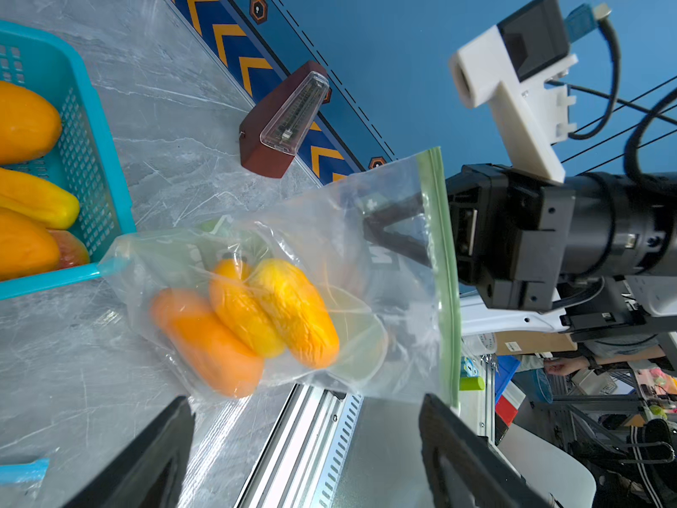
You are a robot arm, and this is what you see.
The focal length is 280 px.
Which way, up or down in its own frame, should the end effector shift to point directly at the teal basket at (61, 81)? Up
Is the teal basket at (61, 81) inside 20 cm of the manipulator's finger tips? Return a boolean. False
